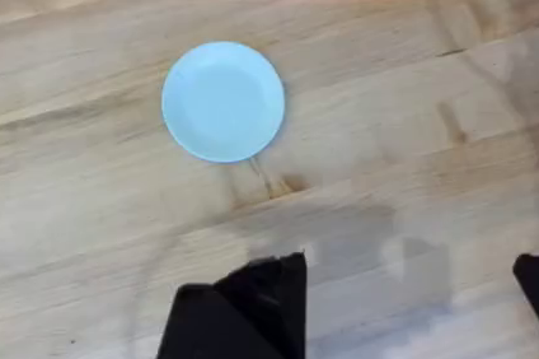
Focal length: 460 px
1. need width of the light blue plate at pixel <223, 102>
4.5 in.
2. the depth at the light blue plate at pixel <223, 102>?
17.3 in.
